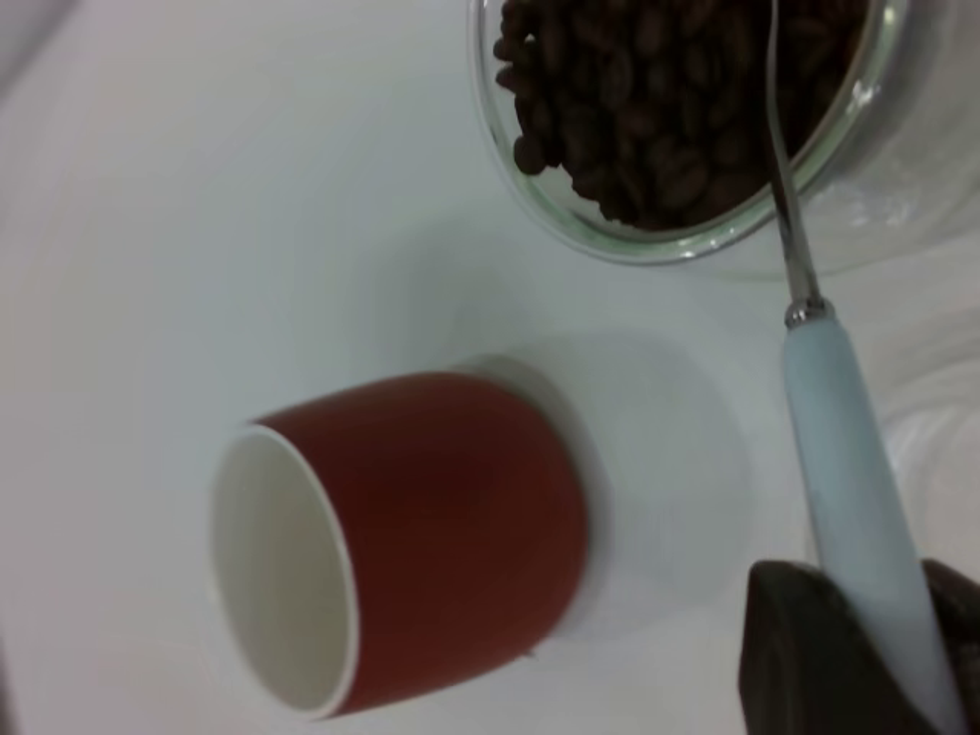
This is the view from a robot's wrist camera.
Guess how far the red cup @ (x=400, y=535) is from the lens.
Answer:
9.1 in
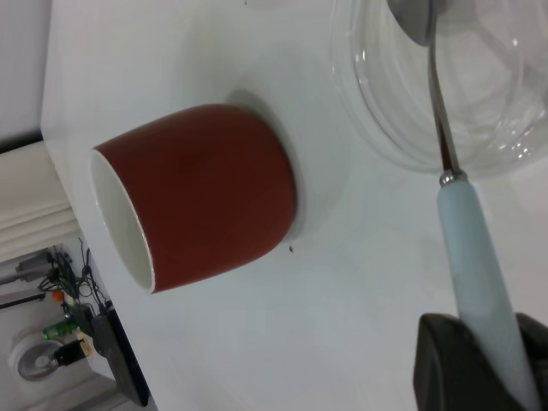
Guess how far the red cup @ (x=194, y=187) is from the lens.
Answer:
9.8 in
